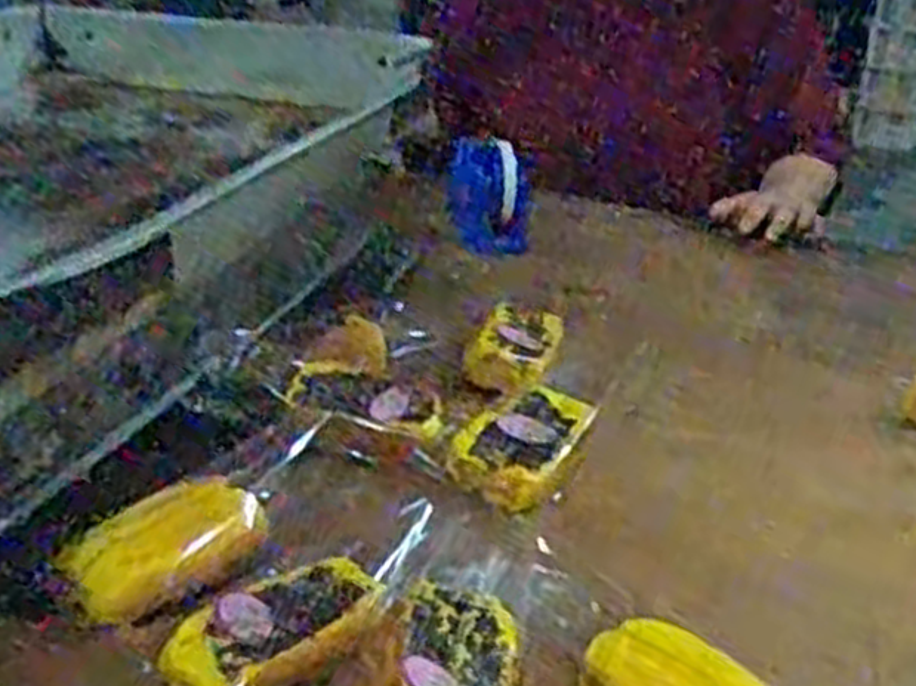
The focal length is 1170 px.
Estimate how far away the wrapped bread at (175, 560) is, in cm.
65.6
